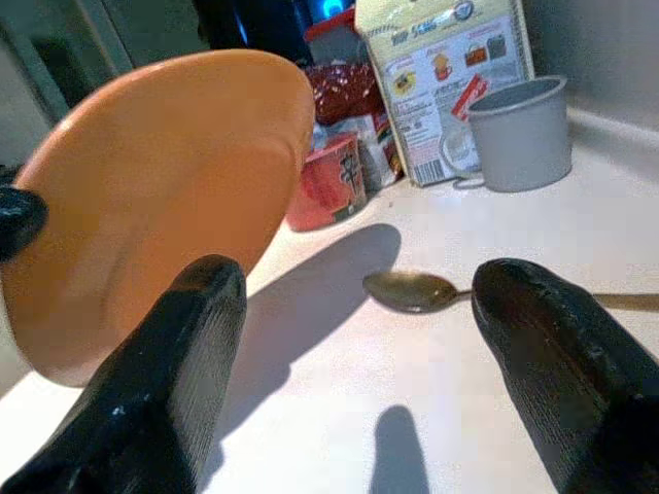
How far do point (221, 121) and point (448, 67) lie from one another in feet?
0.973

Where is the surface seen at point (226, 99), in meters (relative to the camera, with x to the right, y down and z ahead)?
(-0.048, -0.067, 0.193)

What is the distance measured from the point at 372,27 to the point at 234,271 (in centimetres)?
40.6

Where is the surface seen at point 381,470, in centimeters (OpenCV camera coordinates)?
(2.1, 9.4, 17.1)

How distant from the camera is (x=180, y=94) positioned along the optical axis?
171 mm

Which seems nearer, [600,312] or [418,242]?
[600,312]

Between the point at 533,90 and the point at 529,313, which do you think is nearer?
the point at 529,313

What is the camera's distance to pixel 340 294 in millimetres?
315

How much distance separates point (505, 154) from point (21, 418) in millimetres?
448

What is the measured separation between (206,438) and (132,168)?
0.125 m

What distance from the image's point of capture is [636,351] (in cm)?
6.3

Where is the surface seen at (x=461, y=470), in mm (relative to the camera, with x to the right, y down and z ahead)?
(51, 87, 159)

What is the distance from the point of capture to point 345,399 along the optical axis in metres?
0.215

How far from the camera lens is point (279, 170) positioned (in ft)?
0.849

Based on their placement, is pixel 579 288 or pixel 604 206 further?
pixel 604 206

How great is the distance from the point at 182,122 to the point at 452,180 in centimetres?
35.2

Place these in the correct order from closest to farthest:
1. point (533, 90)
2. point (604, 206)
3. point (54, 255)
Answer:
point (54, 255) → point (604, 206) → point (533, 90)

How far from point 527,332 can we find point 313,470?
0.141 metres

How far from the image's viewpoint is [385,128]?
1.669ft

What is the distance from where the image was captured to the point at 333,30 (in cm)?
55.5

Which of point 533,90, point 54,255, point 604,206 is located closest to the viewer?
point 54,255

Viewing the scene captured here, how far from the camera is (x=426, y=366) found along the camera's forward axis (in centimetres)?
21.6

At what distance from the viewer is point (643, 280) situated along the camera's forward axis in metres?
0.218
